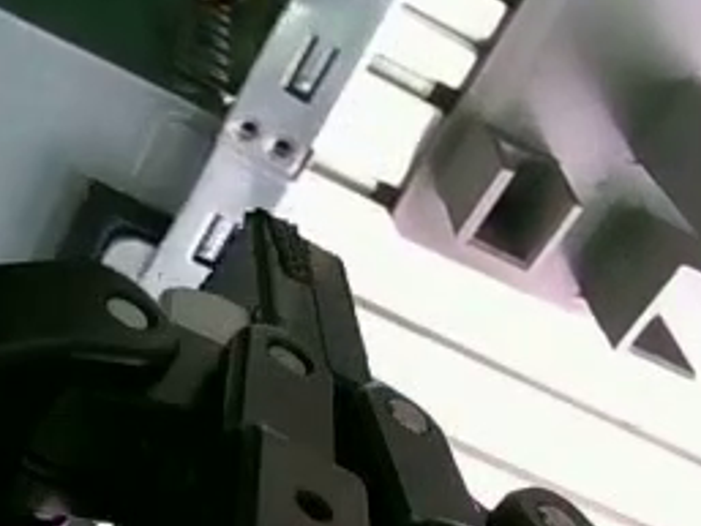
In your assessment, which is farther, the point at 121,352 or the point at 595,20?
the point at 595,20

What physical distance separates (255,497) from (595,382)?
14.20 inches

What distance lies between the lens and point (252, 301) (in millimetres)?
142

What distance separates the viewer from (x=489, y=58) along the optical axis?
0.37 m

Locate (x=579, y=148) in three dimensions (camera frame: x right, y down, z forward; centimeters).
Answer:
(7.6, -3.8, 38.4)

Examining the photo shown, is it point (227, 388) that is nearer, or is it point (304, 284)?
point (227, 388)

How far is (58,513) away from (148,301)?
2.6 centimetres

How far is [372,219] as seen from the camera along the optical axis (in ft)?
1.30

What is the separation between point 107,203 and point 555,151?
21.0cm

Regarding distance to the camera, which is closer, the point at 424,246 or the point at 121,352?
the point at 121,352

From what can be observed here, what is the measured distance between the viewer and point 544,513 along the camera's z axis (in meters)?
0.13

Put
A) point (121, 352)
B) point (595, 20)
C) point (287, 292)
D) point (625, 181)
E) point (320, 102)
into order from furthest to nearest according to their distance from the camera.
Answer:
point (625, 181)
point (595, 20)
point (320, 102)
point (287, 292)
point (121, 352)

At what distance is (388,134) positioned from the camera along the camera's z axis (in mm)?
382

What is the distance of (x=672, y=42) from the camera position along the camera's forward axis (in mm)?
370

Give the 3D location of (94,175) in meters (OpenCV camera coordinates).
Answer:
(-0.051, -0.017, 0.212)

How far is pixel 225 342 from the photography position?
0.428 ft

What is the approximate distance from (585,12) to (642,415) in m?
0.17

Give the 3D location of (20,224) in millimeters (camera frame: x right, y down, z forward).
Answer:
(-67, -8, 216)

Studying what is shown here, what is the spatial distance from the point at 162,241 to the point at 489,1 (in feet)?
0.63

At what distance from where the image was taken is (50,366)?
4.08 inches

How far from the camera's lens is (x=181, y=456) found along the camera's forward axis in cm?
11.4

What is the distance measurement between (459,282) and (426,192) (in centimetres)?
4.1

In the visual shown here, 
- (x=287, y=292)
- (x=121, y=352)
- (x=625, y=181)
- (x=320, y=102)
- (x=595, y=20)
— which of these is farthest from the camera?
(x=625, y=181)
